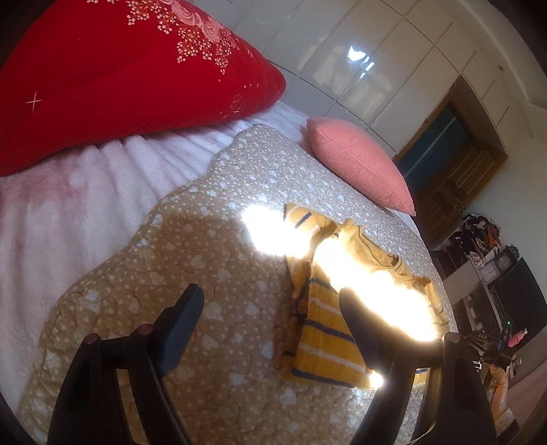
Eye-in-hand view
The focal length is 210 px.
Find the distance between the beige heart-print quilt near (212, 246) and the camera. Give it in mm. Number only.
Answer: 195
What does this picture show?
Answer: It shows a gripper's view of a yellow striped garment lying in bright sunlight on a bed with red and pink pillows.
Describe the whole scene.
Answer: A striped yellow garment lies on a bed covered with a beige patterned quilt, with bright sunlight falling across it. A large red pillow and a smaller pink cushion are also on the bed, and black gripper fingers show at the bottom. Behind the bed are a tiled wall, a wooden door frame and a cluttered area with a dark screen-like panel.
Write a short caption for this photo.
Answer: Striped yellow garment on a sunlit bed
